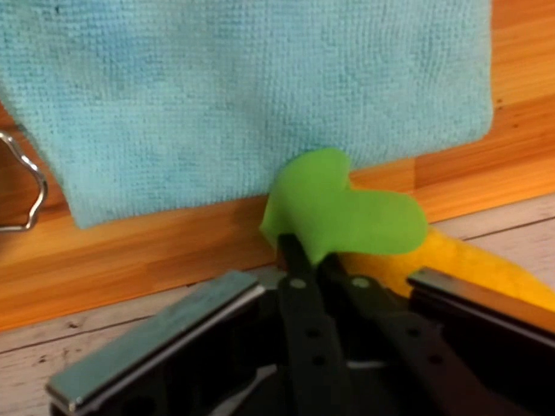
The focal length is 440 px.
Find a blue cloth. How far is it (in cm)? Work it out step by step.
Location: (169, 95)
Edges: (10, 113), (491, 113)
Apparent size = 491 - 10 = 481 px
True size ≈ 16.1 cm
Distance from the camera = focal length · true size / apparent size = 440 · 16.1 / 481 = 14.7 cm
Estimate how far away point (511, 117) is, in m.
0.166
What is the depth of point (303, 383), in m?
0.079
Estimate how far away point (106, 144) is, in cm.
14.8
